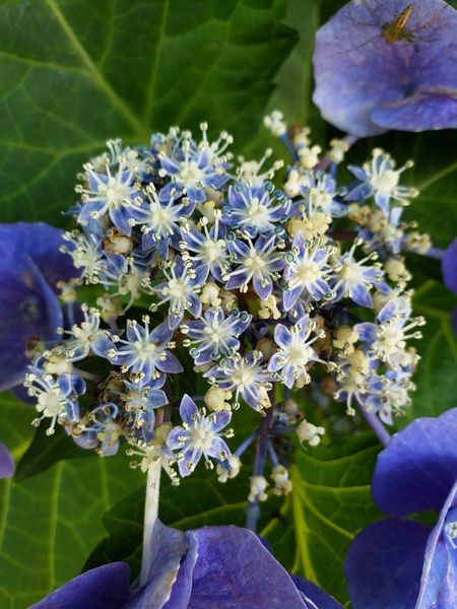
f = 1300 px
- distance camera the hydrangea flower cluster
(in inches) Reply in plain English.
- The hydrangea flower cluster sits about 7.0 inches away.
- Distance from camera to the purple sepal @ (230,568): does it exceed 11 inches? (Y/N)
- N
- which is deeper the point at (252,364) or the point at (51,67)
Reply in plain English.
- I'd go with the point at (51,67).
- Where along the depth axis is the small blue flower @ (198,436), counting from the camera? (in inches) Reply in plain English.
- Estimated at 6.9 inches.
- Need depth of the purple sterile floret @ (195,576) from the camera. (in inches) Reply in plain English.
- Estimated at 7.1 inches.
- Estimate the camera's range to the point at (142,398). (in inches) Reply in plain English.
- Somewhere near 7.0 inches.
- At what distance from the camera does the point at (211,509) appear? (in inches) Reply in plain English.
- Somewhere near 8.2 inches.
